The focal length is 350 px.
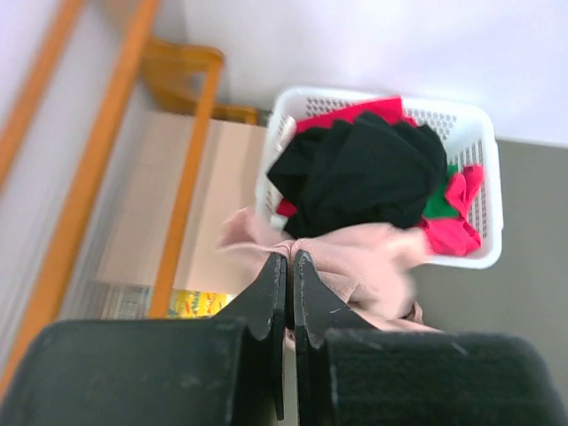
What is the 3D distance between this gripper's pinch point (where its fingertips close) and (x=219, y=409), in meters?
0.117

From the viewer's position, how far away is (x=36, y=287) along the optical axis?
275mm

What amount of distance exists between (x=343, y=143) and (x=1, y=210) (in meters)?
0.345

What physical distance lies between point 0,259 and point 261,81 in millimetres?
451

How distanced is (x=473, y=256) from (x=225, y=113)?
482 millimetres

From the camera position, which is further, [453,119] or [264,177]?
[453,119]

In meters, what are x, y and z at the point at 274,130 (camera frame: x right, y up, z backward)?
(-0.022, 0.129, -0.541)

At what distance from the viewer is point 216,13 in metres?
0.487

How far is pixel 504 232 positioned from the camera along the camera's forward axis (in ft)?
1.956

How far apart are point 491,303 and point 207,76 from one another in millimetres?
572

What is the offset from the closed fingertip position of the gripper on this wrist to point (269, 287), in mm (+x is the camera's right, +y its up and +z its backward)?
(-6, -2, 50)

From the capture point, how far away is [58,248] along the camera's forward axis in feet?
0.942

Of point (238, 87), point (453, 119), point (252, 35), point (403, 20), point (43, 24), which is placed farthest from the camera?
point (238, 87)

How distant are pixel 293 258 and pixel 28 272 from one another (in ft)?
1.215

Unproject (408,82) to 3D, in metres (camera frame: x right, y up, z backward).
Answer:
(0.195, 0.213, -0.558)

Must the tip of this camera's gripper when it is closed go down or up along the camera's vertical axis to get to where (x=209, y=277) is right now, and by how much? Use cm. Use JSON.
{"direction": "down", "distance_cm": 7.5}

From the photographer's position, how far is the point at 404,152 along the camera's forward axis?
0.381 metres

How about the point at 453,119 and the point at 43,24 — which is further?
the point at 453,119

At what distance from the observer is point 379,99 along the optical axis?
22.09 inches

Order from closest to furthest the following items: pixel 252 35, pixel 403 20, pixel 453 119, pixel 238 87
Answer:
pixel 403 20 → pixel 252 35 → pixel 453 119 → pixel 238 87

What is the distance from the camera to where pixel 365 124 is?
1.268ft

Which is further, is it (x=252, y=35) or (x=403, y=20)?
(x=252, y=35)

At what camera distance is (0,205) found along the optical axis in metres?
0.322

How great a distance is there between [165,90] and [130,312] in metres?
0.366

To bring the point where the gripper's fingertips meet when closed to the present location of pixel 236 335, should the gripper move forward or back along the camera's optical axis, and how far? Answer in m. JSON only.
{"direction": "back", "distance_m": 0.111}

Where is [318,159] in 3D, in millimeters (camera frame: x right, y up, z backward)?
(34, 62, -397)

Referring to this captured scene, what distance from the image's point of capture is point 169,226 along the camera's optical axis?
0.434 metres
